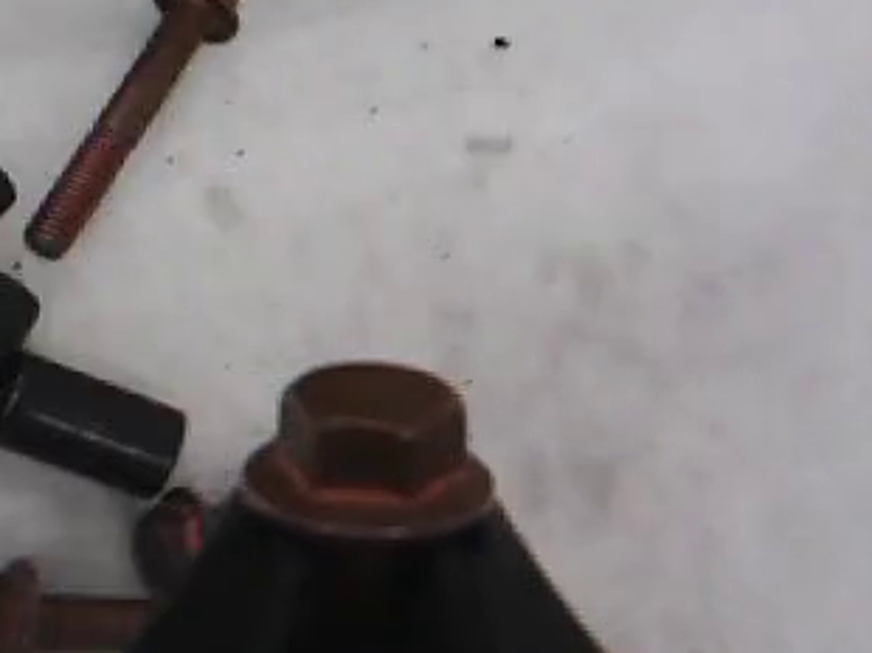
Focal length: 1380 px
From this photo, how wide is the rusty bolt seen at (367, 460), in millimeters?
17 millimeters
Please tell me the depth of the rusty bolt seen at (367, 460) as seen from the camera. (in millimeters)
105 millimeters
